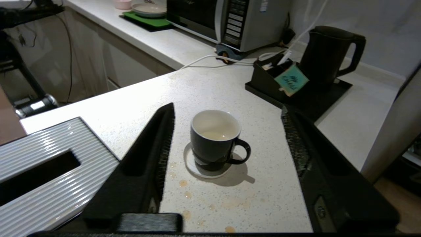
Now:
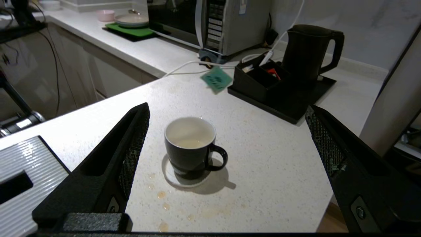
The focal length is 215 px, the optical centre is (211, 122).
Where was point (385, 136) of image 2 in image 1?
[395, 143]
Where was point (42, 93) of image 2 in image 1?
[54, 77]
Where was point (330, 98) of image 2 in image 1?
[345, 101]
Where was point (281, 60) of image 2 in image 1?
[298, 60]
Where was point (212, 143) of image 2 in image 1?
[237, 136]
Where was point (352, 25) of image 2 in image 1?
[372, 29]
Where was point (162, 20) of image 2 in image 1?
[179, 12]
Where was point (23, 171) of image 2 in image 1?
[69, 149]
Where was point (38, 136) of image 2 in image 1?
[79, 117]
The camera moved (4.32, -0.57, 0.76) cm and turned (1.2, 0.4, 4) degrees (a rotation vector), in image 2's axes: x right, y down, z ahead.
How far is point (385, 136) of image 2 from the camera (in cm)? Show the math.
In image 1: (395, 143)
Lens distortion: small
With the camera's turn undone = (395, 143) rotated by (-1.2, -0.4, -4) degrees = (394, 135)
Parallax in x = 394 - 385 = 9 px, too small to triangulate
Depth: about 90.7 cm
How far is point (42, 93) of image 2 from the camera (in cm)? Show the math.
In image 1: (54, 77)
Lens distortion: small
With the camera's turn undone = (54, 77) rotated by (-1.2, -0.4, -4) degrees = (50, 93)
Parallax in x = 50 - 42 = 8 px, too small to triangulate
Depth: about 136.0 cm
